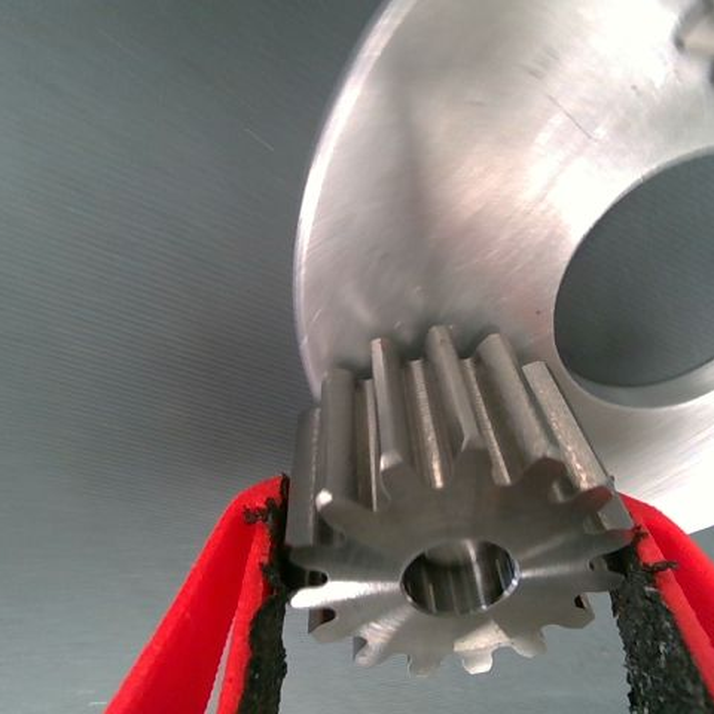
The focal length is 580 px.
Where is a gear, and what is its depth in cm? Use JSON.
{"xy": [455, 512], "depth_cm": 7.4}
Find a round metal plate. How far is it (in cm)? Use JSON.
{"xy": [491, 125], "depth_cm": 8.2}
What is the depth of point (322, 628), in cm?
8.3
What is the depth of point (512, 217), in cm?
9.1
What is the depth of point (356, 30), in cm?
8.1
